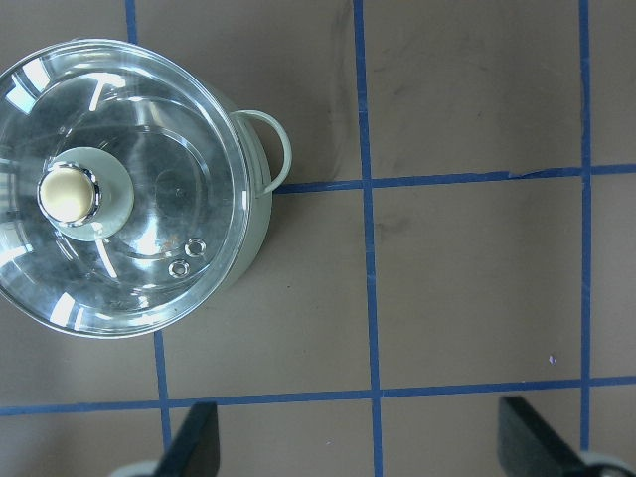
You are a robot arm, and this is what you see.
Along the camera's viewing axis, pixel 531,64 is 48.6cm out.
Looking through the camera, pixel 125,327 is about 38.1cm away.
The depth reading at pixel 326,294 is 51.6cm.
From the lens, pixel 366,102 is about 49.2cm away.
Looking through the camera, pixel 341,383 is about 52.7cm away.
